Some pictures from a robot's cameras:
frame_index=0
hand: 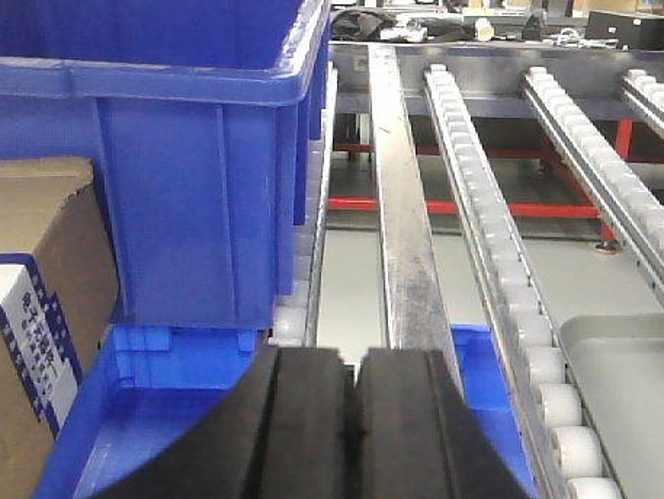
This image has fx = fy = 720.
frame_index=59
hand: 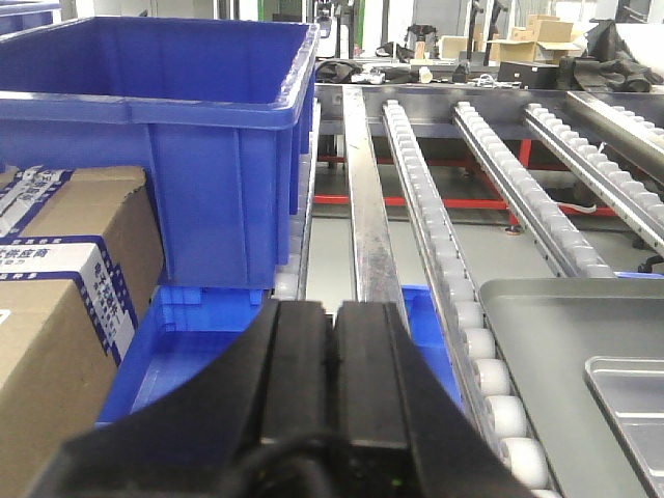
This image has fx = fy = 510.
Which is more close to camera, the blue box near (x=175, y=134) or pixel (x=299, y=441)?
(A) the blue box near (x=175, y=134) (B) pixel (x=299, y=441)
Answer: B
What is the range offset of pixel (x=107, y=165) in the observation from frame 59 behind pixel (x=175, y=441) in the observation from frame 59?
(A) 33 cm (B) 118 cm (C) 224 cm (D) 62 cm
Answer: A
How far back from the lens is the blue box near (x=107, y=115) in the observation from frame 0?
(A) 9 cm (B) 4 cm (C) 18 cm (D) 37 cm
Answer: D
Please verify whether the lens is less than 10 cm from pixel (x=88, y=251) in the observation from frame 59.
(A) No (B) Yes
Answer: A
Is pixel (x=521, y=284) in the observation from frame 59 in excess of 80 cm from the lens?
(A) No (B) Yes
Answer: A
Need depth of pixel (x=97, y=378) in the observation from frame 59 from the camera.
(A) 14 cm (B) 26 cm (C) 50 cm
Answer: B
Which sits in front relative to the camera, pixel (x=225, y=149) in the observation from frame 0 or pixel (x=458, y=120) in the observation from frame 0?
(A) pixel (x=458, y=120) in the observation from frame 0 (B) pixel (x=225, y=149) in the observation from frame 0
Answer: B
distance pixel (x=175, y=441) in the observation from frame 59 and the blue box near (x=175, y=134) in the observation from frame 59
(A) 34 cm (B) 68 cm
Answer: A
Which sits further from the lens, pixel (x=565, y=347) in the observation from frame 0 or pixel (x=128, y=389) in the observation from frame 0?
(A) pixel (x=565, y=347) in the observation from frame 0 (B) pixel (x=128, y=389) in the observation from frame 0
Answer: B
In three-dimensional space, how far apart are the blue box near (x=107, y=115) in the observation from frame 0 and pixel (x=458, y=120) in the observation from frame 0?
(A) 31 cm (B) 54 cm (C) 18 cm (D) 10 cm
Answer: B
